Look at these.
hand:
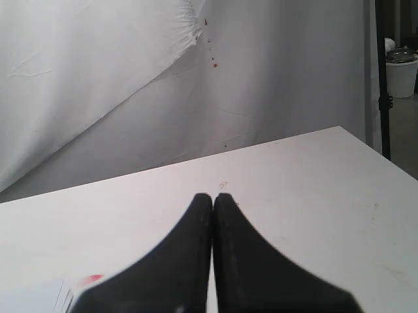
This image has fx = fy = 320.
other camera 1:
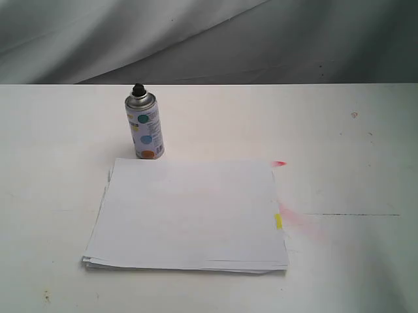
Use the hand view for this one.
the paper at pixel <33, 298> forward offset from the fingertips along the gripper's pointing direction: 21 cm
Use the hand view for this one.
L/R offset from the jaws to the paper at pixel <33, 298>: 22 cm left
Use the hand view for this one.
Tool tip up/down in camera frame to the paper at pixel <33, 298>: Down
